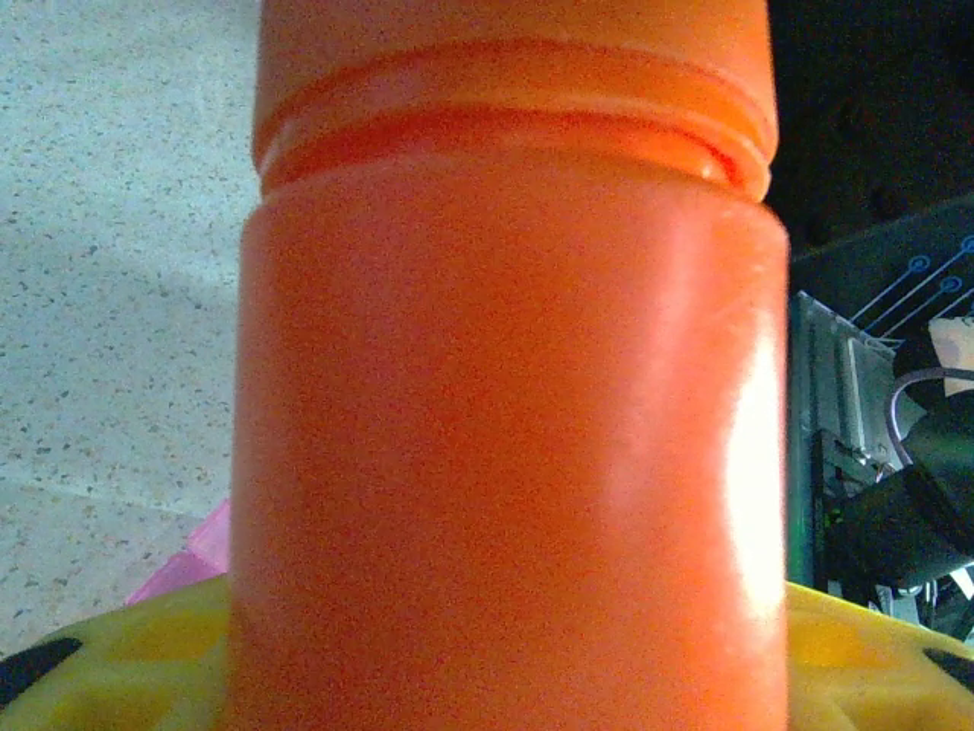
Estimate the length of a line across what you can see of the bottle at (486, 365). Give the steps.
Actual span: about 5.1 cm
Endpoints: (238, 365), (784, 365)
Apparent span = 784 - 238 = 546 px
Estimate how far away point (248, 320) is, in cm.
5.5
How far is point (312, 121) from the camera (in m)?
0.052
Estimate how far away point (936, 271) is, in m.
0.567
